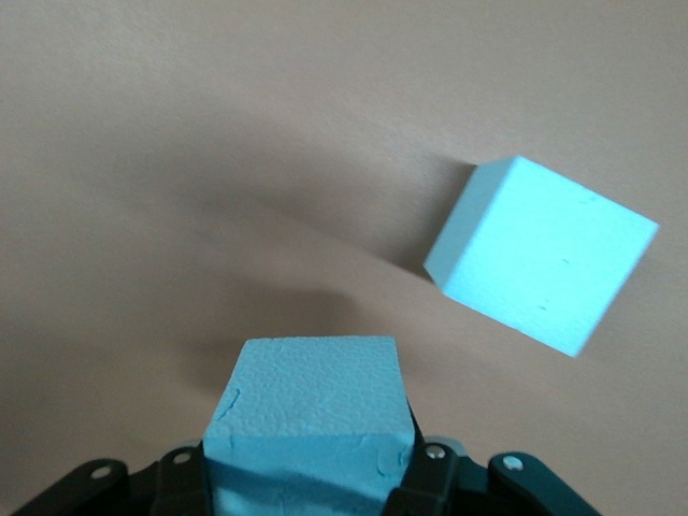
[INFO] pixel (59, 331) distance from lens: 0.238 meters.
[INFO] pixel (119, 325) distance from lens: 0.235 meters.
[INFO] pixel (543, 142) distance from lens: 0.206 meters.
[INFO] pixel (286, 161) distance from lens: 0.215 meters.
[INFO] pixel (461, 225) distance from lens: 0.180 meters.
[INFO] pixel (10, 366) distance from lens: 0.243 meters.
